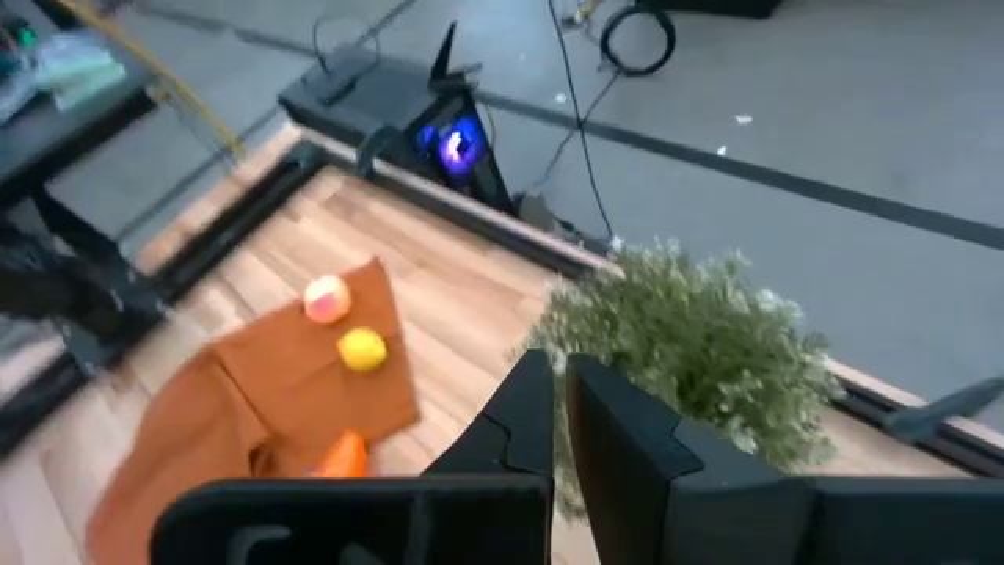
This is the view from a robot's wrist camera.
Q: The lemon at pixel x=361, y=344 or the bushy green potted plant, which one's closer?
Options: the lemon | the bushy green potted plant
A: the bushy green potted plant
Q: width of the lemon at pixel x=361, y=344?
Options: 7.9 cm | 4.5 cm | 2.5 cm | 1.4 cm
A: 4.5 cm
